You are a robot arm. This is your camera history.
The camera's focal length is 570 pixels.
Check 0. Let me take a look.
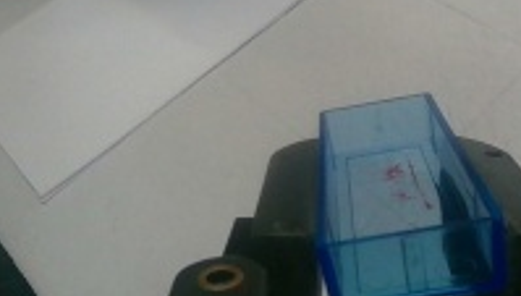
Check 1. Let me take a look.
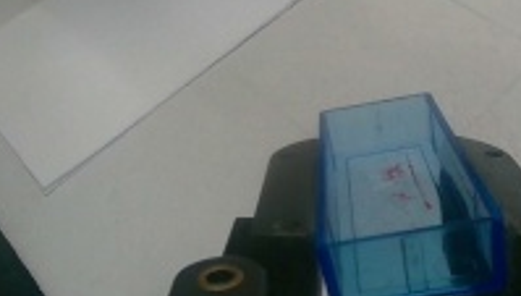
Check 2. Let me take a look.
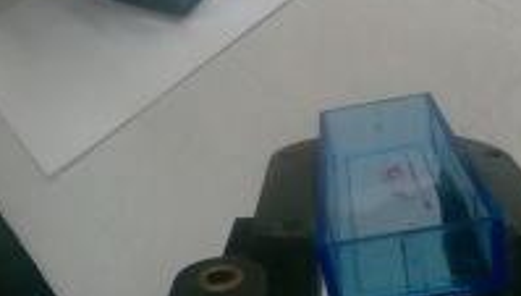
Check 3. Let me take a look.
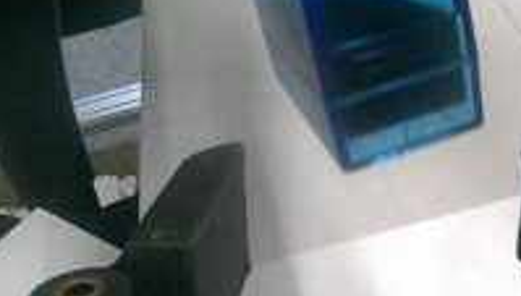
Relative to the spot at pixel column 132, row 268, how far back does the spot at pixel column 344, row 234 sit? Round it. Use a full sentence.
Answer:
With the spot at pixel column 132, row 268 set to zero depth, the spot at pixel column 344, row 234 sits at 15 cm.
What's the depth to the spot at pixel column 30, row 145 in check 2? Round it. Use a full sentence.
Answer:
From the lens, the spot at pixel column 30, row 145 in check 2 is about 24 cm away.
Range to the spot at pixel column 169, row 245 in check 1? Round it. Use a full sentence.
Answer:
Judging by eye, the spot at pixel column 169, row 245 in check 1 is 21 cm from the camera.
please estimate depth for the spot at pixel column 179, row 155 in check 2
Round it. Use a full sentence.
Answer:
Relative to the camera, the spot at pixel column 179, row 155 in check 2 sits at a depth of 22 cm.
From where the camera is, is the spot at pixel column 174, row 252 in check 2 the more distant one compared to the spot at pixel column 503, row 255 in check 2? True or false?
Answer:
True.
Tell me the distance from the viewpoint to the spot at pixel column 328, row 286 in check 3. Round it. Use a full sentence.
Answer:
The depth of the spot at pixel column 328, row 286 in check 3 is 21 cm.
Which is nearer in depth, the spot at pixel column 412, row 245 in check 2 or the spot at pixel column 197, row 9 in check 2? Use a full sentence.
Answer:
Between the spot at pixel column 412, row 245 in check 2 and the spot at pixel column 197, row 9 in check 2, the lens is nearest to the spot at pixel column 412, row 245 in check 2.
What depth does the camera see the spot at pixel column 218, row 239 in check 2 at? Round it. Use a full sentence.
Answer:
Relative to the camera, the spot at pixel column 218, row 239 in check 2 sits at a depth of 20 cm.
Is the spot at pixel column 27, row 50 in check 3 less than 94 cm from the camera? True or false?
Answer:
True.
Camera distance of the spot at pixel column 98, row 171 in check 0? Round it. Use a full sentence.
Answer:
The estimated depth of the spot at pixel column 98, row 171 in check 0 from the camera is 24 cm.
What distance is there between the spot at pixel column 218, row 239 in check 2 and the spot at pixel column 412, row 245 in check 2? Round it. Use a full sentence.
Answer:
A straight line from the spot at pixel column 218, row 239 in check 2 to the spot at pixel column 412, row 245 in check 2 would be 13 cm long.
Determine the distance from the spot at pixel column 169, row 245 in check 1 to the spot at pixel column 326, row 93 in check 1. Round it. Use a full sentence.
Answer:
The vector from the spot at pixel column 169, row 245 in check 1 to the spot at pixel column 326, row 93 in check 1 has a length of 8 cm.
